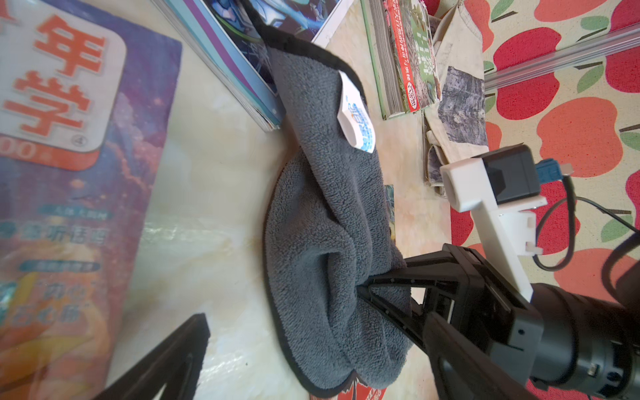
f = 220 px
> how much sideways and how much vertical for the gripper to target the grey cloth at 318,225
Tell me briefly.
Slide 0.1 in right and 0.3 in up.
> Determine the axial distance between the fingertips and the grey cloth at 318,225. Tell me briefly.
Close to 2.3 in.
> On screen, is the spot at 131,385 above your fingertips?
No.
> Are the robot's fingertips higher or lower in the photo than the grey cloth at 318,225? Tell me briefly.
In the photo, the robot's fingertips appear lower than the grey cloth at 318,225.
